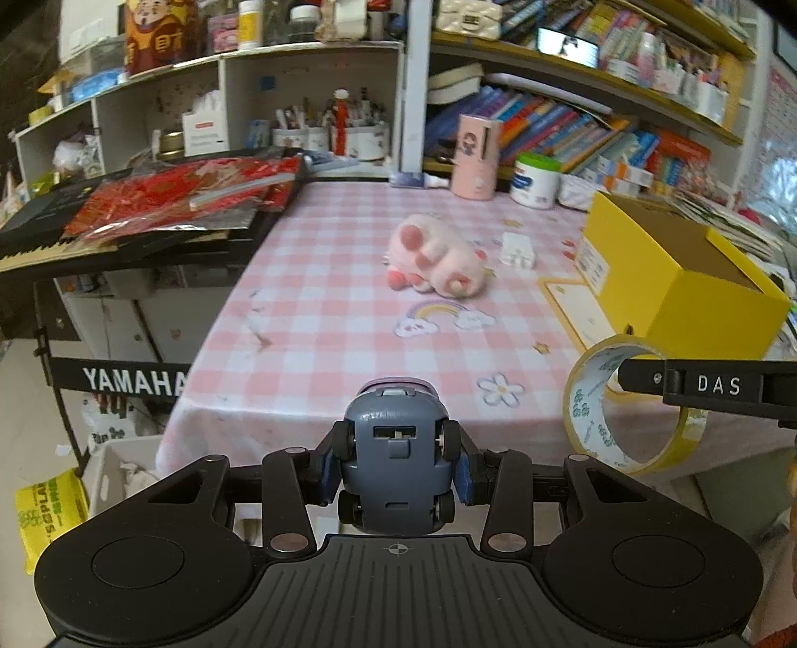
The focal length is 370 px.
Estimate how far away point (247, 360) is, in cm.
31.8
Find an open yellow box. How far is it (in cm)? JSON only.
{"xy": [673, 269], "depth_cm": 27.5}
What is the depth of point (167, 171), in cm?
58.1
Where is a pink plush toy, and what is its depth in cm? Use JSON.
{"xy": [436, 254], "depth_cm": 37.2}
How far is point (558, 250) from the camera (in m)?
0.541
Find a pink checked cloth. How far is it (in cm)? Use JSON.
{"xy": [319, 319], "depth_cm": 36.8}
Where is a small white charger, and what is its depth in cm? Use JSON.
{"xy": [517, 250], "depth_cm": 47.0}
